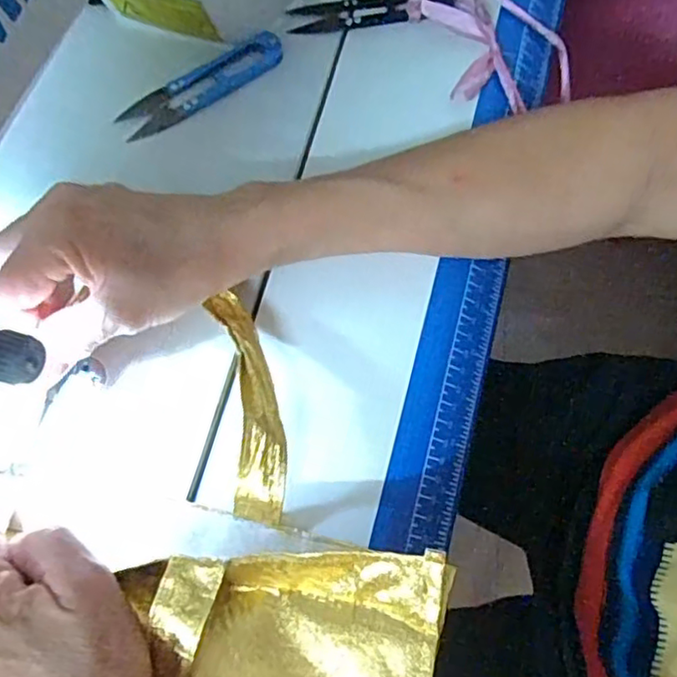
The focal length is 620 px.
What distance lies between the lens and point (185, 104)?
37.6 centimetres

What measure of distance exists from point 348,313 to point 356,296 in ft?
0.034

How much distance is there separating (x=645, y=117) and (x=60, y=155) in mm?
310

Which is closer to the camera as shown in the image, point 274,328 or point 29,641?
point 29,641

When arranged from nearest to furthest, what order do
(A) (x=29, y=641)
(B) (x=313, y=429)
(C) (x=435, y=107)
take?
(A) (x=29, y=641) → (B) (x=313, y=429) → (C) (x=435, y=107)

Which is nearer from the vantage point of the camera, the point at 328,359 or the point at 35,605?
the point at 35,605

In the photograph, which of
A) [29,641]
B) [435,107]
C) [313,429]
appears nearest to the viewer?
[29,641]

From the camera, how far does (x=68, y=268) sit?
0.924 feet

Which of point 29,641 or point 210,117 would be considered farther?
point 210,117

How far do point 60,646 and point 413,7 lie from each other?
0.372 metres

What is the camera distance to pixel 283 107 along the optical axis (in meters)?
0.381

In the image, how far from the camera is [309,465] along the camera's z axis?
0.312 meters

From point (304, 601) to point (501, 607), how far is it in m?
0.290

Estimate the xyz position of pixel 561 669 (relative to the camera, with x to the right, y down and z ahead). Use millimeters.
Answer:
(175, 259, 453)

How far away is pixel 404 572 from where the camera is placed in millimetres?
262

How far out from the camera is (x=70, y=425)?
32.8 cm

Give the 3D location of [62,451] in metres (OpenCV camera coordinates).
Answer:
(-0.133, 0.057, 0.323)

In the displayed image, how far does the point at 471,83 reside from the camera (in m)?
0.367

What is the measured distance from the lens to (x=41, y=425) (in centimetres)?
32.7

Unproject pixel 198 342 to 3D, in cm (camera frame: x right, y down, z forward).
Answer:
(-7.0, 0.3, 33.4)

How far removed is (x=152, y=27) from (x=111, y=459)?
0.250m

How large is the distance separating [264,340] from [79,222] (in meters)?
0.100

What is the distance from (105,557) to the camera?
296mm
